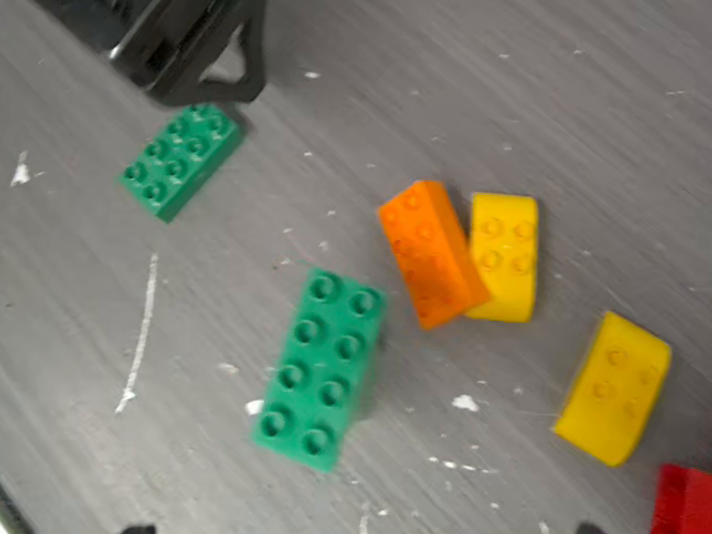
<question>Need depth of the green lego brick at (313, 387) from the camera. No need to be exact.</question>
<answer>approx. 22 cm</answer>
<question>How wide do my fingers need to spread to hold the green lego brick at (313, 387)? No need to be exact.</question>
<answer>approx. 3 cm</answer>
